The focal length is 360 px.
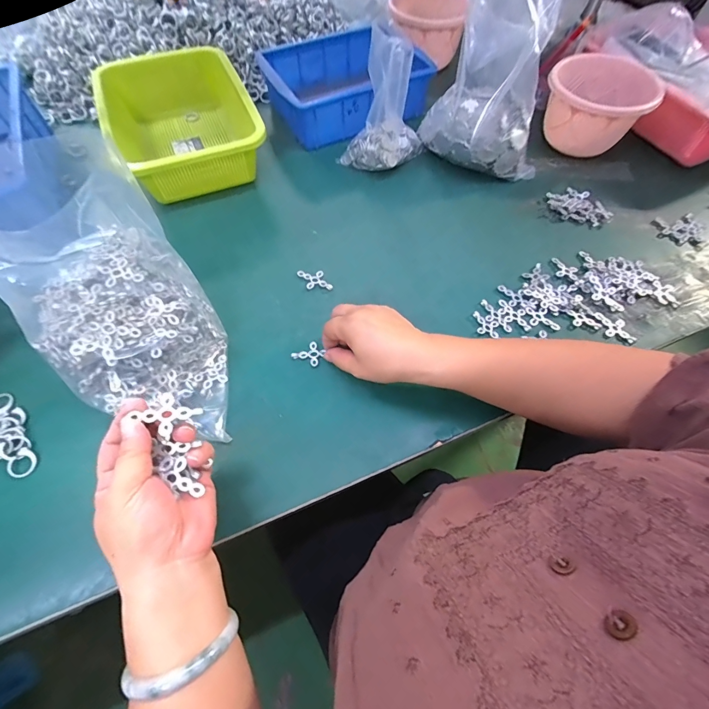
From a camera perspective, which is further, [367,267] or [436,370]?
[367,267]

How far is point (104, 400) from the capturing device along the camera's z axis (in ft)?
1.115

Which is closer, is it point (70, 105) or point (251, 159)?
point (251, 159)

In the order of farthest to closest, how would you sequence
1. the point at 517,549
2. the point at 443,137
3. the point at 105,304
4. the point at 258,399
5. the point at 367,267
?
the point at 443,137 → the point at 367,267 → the point at 258,399 → the point at 105,304 → the point at 517,549

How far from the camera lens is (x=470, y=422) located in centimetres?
35.9

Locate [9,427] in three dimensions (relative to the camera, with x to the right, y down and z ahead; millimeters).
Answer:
(-331, 70, 342)

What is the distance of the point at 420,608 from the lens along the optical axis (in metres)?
0.196

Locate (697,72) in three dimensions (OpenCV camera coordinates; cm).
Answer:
(47.3, -38.9, 49.1)

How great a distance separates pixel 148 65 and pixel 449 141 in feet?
1.534

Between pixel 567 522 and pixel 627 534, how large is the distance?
0.031 metres

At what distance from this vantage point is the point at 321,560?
441mm

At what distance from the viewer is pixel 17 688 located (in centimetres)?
72.7

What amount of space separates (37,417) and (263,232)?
0.322 metres

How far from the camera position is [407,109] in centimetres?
58.6

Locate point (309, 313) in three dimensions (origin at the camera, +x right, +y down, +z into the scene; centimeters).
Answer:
(-5.3, -4.8, 41.8)

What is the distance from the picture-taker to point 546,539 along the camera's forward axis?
211mm

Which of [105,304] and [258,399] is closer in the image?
[105,304]

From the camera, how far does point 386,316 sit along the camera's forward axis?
33.7cm

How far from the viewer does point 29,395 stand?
36.7 centimetres

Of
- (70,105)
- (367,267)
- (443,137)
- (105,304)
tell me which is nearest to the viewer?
(105,304)

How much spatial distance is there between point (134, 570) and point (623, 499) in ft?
0.957

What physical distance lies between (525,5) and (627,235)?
0.300 m

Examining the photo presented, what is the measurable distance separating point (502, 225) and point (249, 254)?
1.137 feet
